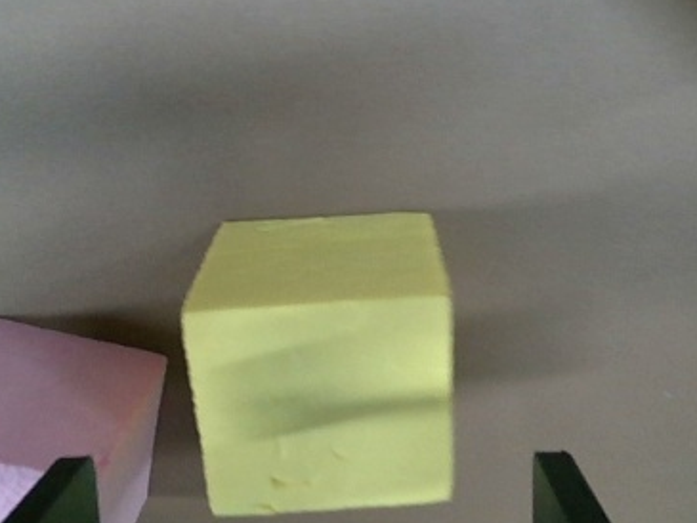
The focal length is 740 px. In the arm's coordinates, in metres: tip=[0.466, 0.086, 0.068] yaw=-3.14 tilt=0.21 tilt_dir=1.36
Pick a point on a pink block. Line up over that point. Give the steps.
Pink block: pixel (23, 396)
Where the gripper would land: (322, 424)
Gap right in the picture ≈ -0.086 m
Gap up in the picture ≈ -0.009 m (measured parallel to the ground, though from here the point appears above the landing spot)
Picture right, in the arm's axes = (cos(yaw), sin(yaw)) = (cos(-3.14), sin(-3.14)) = (-1.000, -0.002)
Picture up, in the arm's axes = (-sin(yaw), cos(yaw)) = (0.002, -1.000)
Move = gap right * picture right + gap up * picture up = -0.086 * (-1.000, -0.002) + (-0.009) * (0.002, -1.000) = (0.086, 0.009) m
New position = tip + move = (0.466, 0.086) + (0.086, 0.009) = (0.552, 0.095) m
Length of the move = sqrt(0.086^2 + 0.009^2) = 0.086 m
Lined up before moving (within 0.02 m)? 0.086 >= 0.02, so no
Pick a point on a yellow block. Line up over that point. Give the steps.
Yellow block: pixel (316, 319)
Where the gripper would land: (322, 424)
Gap right in the picture ≈ 0.000 m
Gap up in the picture ≈ 0.028 m
Picture right, in the arm's axes = (cos(yaw), sin(yaw)) = (cos(-3.14), sin(-3.14)) = (-1.000, -0.002)
Picture up, in the arm's axes = (-sin(yaw), cos(yaw)) = (0.002, -1.000)
Move = gap right * picture right + gap up * picture up = 0.000 * (-1.000, -0.002) + 0.028 * (0.002, -1.000) = (0.000, -0.028) m
New position = tip + move = (0.466, 0.086) + (0.000, -0.028) = (0.466, 0.058) m
Length of the move = sqrt(0.000^2 + (-0.028)^2) = 0.028 m
Lined up before moving (within 0.02 m)? 0.028 >= 0.02, so no
